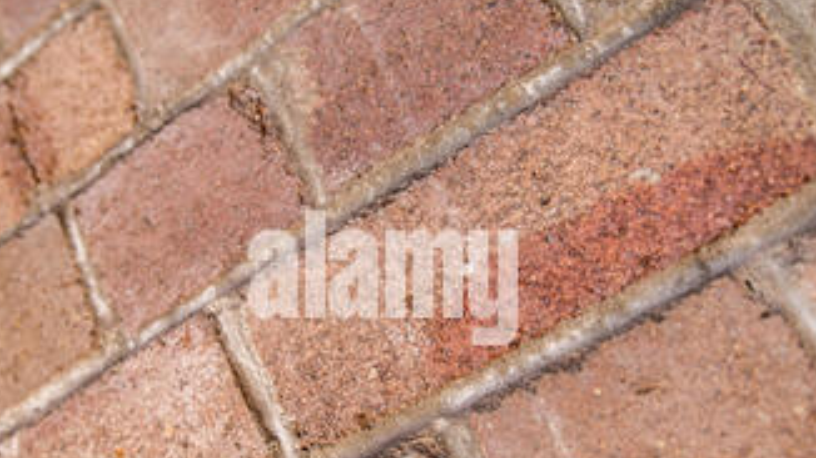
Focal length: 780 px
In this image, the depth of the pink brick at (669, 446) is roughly 9.6 inches.
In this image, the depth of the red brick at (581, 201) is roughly 10.1 inches.
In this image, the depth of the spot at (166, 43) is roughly 12.9 inches.
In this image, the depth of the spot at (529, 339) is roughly 10.3 inches.
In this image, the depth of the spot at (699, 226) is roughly 9.7 inches.
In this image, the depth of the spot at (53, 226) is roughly 13.5 inches.
